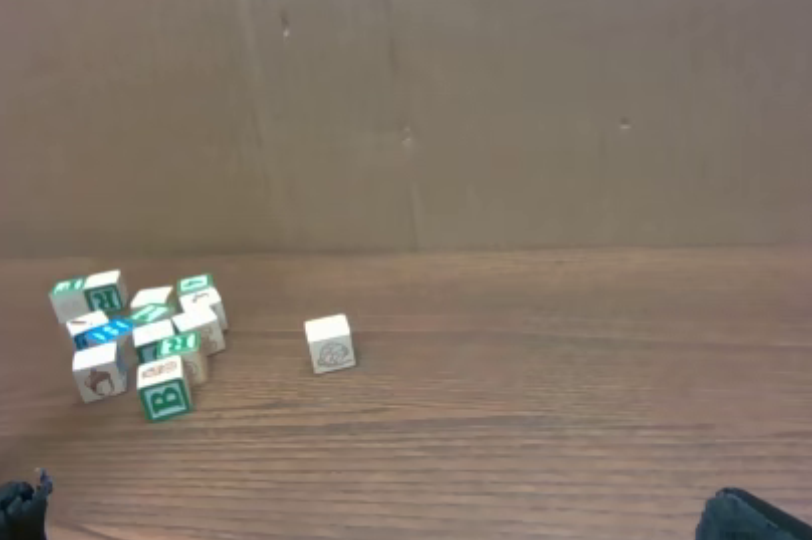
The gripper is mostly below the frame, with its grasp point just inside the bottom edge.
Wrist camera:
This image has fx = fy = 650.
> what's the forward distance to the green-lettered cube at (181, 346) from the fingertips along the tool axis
0.34 meters.
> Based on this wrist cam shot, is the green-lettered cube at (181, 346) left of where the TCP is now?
Yep.
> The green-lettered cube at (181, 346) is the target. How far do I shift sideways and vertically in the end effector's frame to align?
Left by 0.15 meters, down by 0.17 meters.
